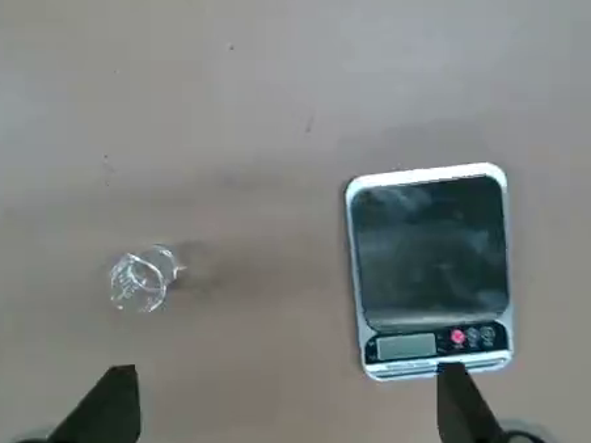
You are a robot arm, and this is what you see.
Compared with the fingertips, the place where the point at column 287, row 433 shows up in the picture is lower.
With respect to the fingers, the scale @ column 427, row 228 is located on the right.
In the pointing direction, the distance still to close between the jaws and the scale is 31 centimeters.
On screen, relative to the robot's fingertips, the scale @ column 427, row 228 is higher.
